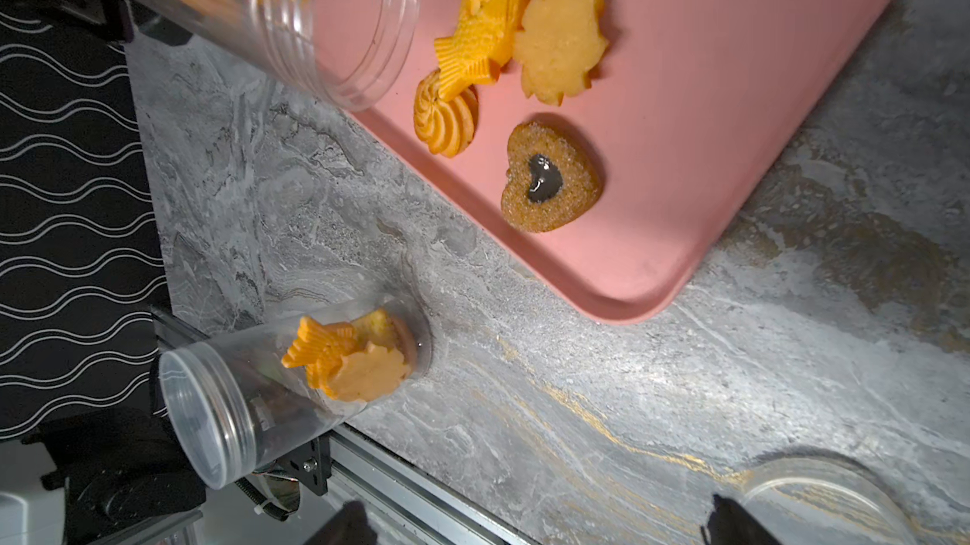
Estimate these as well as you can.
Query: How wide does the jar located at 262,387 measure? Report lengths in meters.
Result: About 0.065 meters.
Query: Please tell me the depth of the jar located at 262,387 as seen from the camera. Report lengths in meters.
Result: About 0.190 meters.
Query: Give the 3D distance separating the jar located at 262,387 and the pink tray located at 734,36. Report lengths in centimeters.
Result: About 24.8 centimeters.
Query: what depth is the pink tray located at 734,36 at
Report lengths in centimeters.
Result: About 14.3 centimeters.
